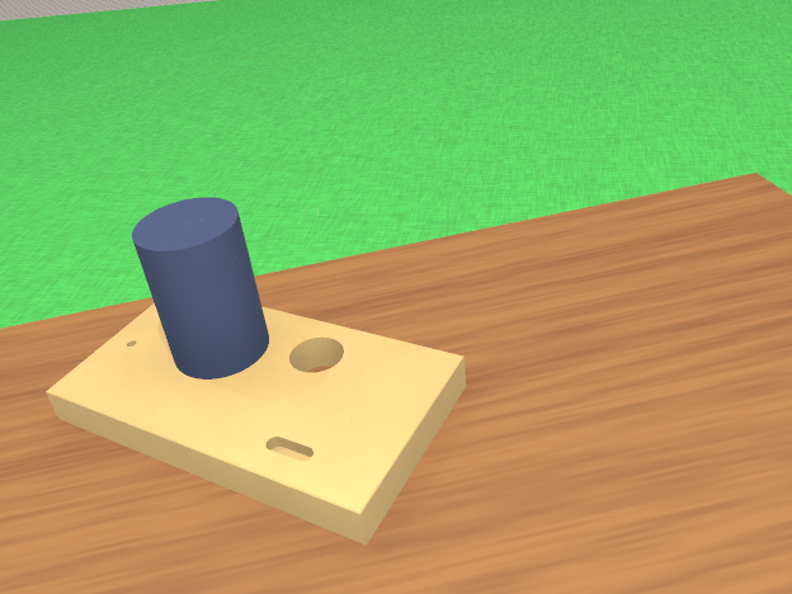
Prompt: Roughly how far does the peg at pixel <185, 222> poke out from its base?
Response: roughly 65 mm

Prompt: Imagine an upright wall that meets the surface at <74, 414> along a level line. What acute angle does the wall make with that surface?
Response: roughly 0 degrees

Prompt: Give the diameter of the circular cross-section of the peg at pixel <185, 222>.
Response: roughly 44 mm

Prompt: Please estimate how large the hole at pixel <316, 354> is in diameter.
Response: roughly 24 mm

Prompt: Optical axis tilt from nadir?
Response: roughly 55 degrees

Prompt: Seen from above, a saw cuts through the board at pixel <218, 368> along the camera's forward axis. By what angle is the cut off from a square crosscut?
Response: roughly 27 degrees

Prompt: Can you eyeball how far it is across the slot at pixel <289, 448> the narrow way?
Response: roughly 7 mm

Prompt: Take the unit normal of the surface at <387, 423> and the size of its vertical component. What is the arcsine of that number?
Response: roughly 90 degrees

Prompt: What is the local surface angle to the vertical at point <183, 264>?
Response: roughly 0 degrees

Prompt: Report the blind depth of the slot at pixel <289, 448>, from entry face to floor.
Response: roughly 6 mm

